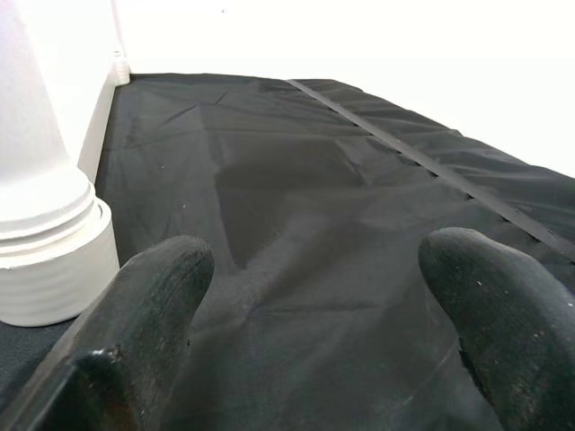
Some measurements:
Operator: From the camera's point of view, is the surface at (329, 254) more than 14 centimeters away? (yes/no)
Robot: Yes.
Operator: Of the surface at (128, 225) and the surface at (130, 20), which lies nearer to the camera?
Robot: The surface at (128, 225).
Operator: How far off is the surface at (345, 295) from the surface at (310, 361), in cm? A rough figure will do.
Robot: About 4 centimeters.
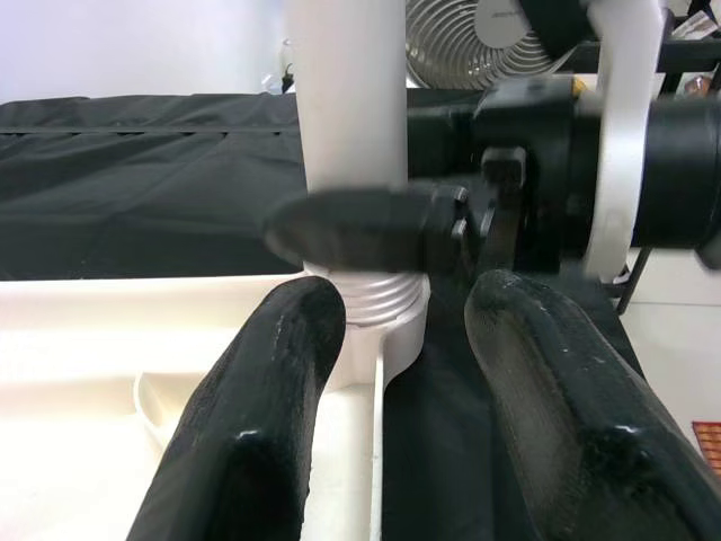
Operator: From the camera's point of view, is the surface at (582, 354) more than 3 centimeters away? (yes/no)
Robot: Yes.
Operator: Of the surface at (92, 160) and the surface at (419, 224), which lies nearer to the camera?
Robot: The surface at (419, 224).
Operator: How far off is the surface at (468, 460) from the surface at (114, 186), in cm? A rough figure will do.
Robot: About 34 centimeters.
